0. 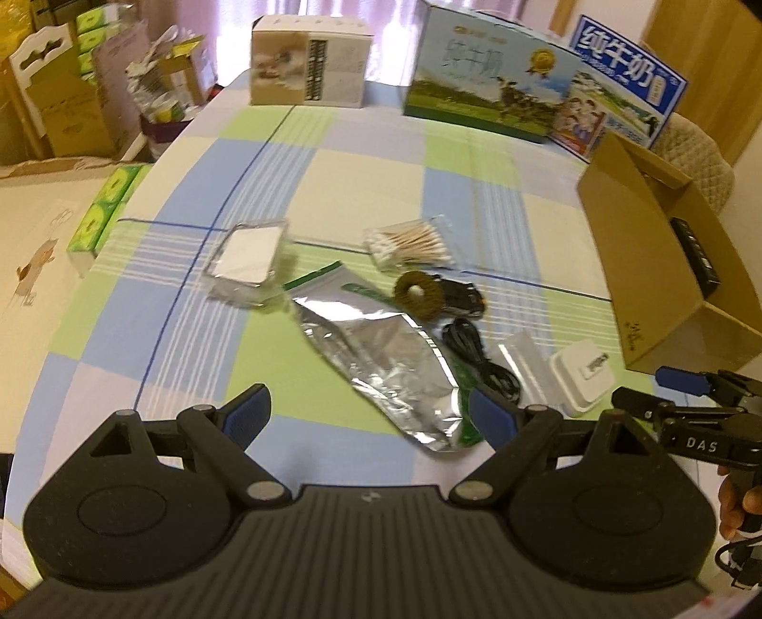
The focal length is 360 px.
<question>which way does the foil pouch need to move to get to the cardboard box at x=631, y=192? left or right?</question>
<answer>right</answer>
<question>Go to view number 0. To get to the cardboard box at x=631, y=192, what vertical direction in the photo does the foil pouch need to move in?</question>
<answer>up</answer>
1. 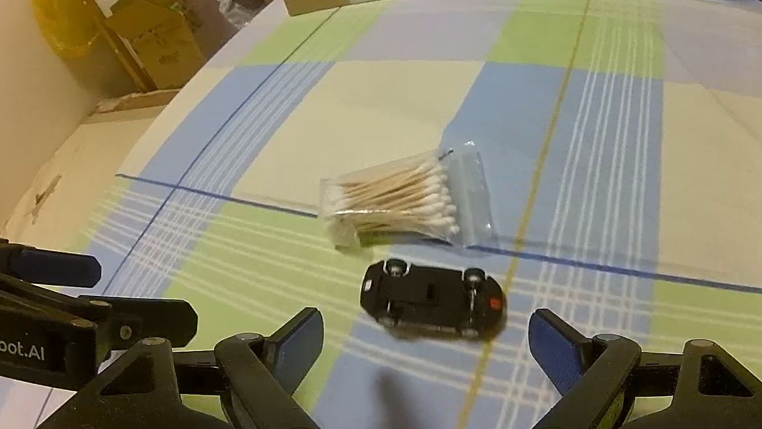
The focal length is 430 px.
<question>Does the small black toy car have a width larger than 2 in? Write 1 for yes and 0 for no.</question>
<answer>0</answer>
